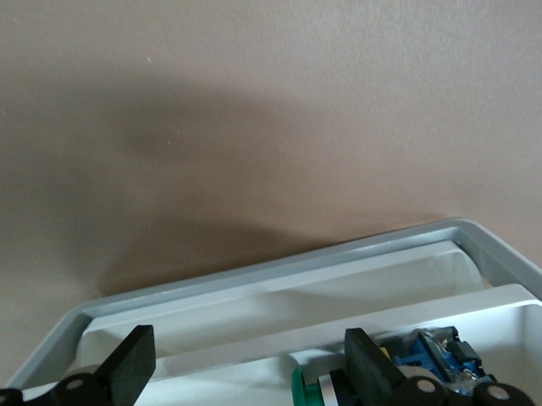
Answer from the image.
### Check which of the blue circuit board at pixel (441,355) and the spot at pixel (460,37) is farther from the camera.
the spot at pixel (460,37)

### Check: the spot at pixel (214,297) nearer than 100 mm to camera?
no

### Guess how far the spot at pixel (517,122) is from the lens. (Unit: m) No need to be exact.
0.19 m

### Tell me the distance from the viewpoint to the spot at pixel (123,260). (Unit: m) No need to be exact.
0.23 m

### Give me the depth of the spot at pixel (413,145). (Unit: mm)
194 mm

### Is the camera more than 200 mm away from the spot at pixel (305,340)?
no

